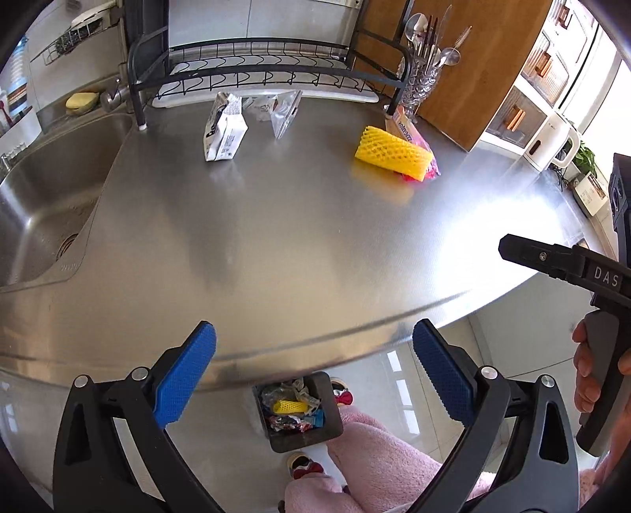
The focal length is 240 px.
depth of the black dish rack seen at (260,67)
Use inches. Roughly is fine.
Roughly 9 in
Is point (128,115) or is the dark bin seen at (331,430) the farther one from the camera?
The dark bin seen at (331,430)
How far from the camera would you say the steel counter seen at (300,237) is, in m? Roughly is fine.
Roughly 0.21 m
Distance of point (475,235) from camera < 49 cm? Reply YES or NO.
YES
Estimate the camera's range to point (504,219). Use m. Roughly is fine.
Roughly 0.30 m
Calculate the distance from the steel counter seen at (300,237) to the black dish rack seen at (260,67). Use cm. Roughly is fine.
Roughly 23 cm
